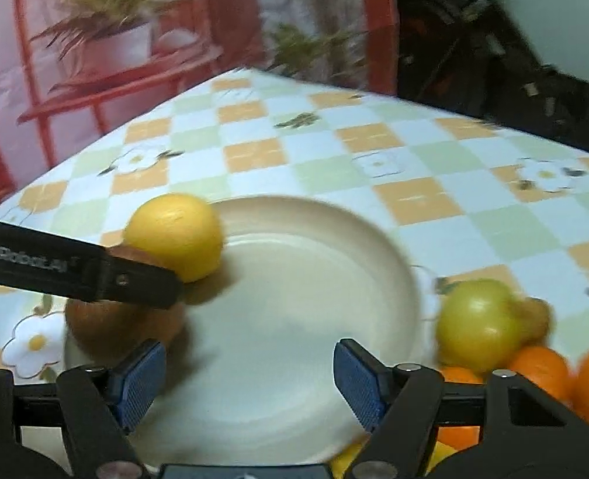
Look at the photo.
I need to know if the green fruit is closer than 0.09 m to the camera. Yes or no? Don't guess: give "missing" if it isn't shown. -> no
